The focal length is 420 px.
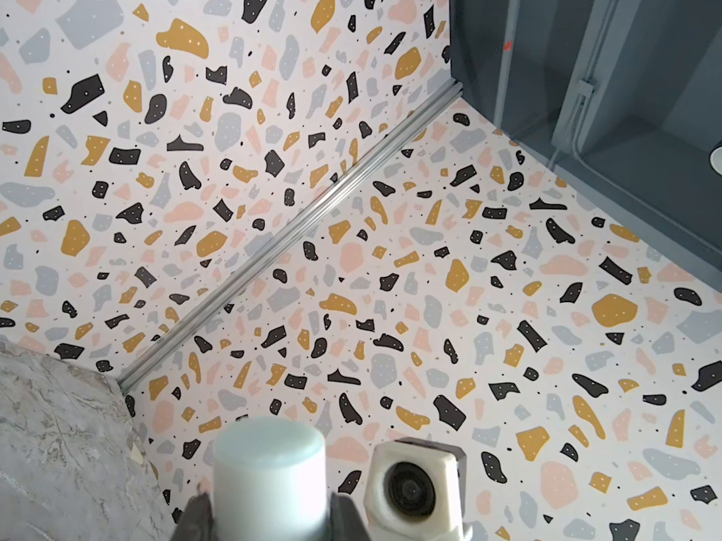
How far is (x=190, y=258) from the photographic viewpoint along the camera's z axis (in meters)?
0.768

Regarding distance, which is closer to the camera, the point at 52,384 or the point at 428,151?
the point at 52,384

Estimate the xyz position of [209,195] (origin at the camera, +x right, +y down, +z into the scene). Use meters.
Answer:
(-0.268, -0.122, 0.708)

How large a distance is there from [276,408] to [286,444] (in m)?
0.762

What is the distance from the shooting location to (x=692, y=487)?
2.301 ft

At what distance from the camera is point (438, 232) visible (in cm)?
89.8

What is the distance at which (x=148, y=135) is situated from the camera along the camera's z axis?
1.853 ft

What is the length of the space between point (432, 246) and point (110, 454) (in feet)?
2.242

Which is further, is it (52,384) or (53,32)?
(52,384)

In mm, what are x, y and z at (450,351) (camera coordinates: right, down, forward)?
(152, 139, 808)

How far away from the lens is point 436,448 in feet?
0.626

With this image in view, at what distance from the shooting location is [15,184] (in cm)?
47.2

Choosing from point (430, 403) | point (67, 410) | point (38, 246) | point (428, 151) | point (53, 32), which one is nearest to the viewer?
point (53, 32)

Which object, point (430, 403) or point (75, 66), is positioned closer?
point (75, 66)

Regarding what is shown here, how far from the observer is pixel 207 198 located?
71.0 cm

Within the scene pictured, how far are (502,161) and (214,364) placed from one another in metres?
0.705

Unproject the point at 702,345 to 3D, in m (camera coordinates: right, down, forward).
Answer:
(0.519, 0.111, 0.783)

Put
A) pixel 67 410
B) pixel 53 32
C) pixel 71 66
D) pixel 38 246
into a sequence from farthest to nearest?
pixel 67 410 → pixel 38 246 → pixel 71 66 → pixel 53 32

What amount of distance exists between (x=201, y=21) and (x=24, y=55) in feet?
0.705

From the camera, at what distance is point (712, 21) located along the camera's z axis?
2.509 metres

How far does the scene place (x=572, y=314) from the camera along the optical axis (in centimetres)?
82.0

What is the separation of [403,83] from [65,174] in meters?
0.650

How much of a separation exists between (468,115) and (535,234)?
287mm
